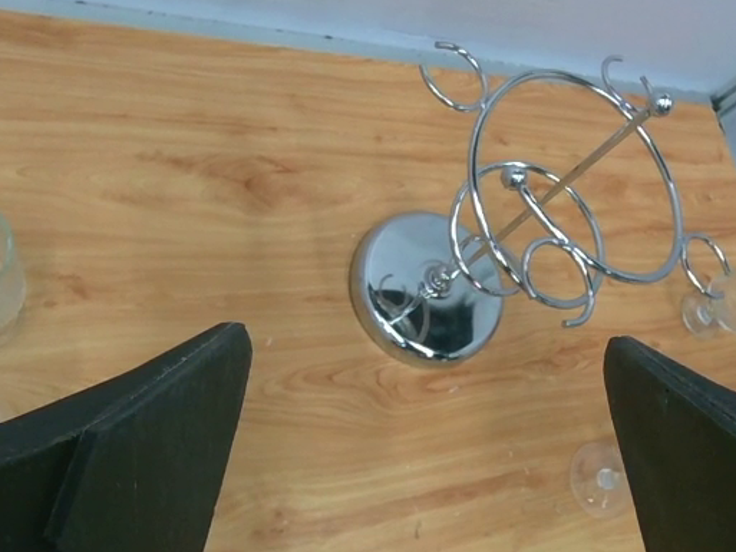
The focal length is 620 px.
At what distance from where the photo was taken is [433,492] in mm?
502

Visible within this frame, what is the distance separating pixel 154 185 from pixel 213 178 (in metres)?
0.05

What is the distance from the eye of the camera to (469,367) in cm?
55.5

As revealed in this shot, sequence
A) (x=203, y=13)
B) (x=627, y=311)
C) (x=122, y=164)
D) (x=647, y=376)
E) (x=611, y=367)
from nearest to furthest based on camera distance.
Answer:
(x=647, y=376) < (x=611, y=367) < (x=122, y=164) < (x=203, y=13) < (x=627, y=311)

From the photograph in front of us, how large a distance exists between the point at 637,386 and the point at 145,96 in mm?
514

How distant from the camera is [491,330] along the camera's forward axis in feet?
1.82

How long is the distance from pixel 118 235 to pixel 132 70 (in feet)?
0.51

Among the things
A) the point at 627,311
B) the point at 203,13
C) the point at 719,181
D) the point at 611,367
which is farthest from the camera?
the point at 719,181

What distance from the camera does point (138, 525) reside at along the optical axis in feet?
0.32

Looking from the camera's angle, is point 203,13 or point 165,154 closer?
point 165,154

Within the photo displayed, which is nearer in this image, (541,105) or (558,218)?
(558,218)

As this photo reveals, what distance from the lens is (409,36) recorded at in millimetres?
670

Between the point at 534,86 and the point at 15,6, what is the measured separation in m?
0.53

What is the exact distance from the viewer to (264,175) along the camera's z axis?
55.2cm

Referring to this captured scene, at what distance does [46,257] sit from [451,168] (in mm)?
369

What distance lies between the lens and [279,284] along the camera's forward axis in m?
0.52

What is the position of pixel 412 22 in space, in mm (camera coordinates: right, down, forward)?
(48, -270, 651)

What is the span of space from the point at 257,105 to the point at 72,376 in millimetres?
279

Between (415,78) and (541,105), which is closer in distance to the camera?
(415,78)

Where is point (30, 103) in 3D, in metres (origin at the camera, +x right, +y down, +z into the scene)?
(-0.261, -0.134, 0.502)

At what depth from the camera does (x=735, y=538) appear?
0.08 meters

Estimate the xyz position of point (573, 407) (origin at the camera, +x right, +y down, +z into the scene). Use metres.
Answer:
(0.196, 0.126, 0.578)

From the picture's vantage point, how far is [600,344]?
0.62 metres
